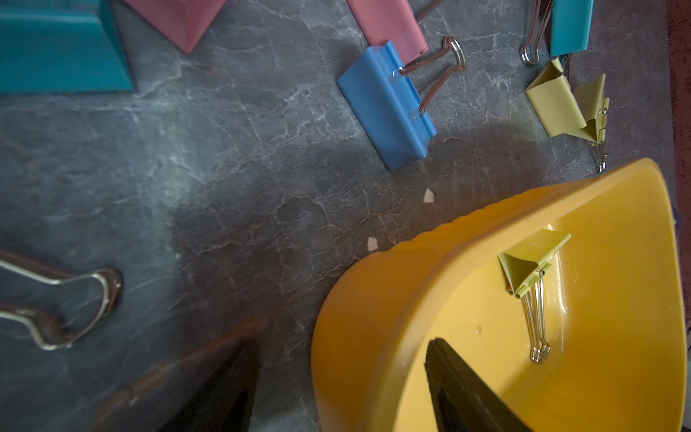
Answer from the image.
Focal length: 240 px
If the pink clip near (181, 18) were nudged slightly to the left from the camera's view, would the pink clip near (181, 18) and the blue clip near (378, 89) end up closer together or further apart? further apart
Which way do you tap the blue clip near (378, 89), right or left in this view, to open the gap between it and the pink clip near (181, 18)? right
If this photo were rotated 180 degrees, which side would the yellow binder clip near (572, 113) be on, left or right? left
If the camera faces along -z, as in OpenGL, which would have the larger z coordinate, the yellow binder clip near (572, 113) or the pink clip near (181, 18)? the pink clip
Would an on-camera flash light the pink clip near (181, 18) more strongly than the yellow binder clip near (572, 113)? yes
